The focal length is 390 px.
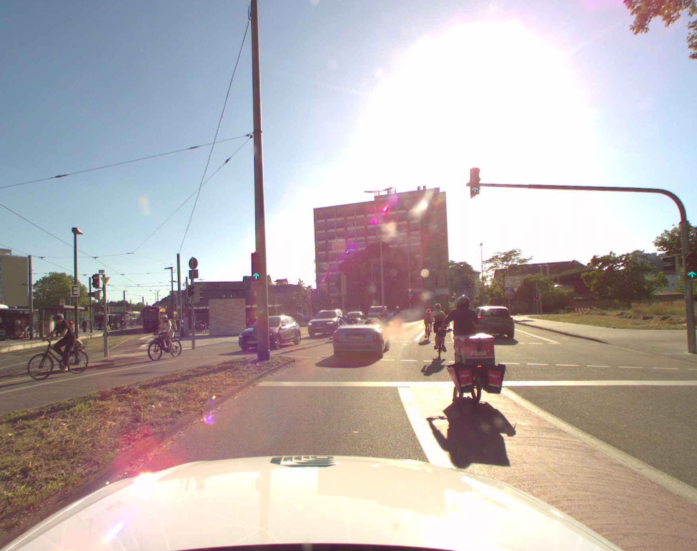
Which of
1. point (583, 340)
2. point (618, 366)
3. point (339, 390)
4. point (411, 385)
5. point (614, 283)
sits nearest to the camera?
point (339, 390)

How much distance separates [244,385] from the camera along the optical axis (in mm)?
7456

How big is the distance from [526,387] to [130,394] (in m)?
7.37

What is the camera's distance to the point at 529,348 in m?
15.5

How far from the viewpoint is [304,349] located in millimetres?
15804

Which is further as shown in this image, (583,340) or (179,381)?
(583,340)

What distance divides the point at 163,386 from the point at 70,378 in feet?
15.0

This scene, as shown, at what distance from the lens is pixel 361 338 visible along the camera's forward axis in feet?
39.9

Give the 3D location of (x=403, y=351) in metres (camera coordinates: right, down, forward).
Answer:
(1.92, 2.83, 14.89)

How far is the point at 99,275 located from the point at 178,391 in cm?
1168

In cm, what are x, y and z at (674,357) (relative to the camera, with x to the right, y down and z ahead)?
(963, 248, 1300)

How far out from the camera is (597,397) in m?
7.21

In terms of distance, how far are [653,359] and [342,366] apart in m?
9.21

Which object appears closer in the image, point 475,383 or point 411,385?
point 475,383

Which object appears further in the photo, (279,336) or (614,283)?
(614,283)

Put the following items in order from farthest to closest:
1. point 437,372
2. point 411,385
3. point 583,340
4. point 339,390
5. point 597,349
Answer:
point 583,340 → point 597,349 → point 437,372 → point 411,385 → point 339,390

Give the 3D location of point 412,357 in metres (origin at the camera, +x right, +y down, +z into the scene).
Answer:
(1.92, 2.63, 12.68)

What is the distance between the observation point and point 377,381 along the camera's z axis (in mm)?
8373

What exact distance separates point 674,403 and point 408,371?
191 inches

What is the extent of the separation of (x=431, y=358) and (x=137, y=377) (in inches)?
341

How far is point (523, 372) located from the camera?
9.97 meters

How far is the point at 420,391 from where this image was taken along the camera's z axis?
7458mm

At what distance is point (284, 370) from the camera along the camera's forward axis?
32.6ft
